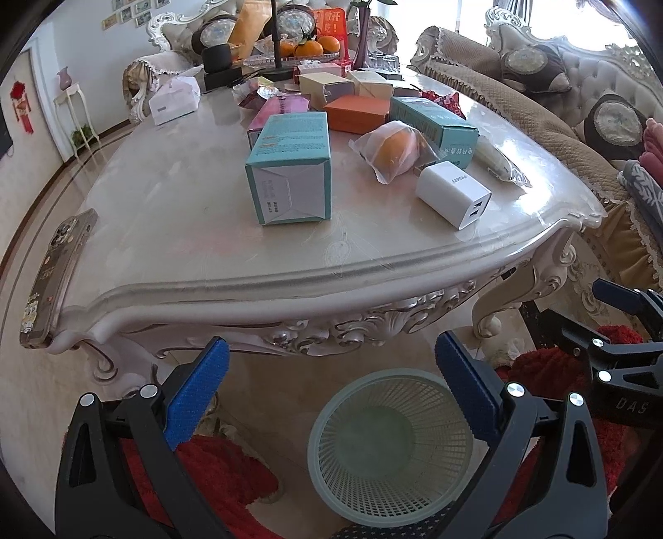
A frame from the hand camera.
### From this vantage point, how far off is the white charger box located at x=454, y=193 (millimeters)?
145 mm

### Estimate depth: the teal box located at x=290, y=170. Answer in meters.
0.128 m

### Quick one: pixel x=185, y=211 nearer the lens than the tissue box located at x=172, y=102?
Yes

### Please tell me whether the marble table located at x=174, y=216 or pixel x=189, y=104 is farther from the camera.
Pixel x=189, y=104

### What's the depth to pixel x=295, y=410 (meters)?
0.500 m

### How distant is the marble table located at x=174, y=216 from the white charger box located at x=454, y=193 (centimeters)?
20.6 cm

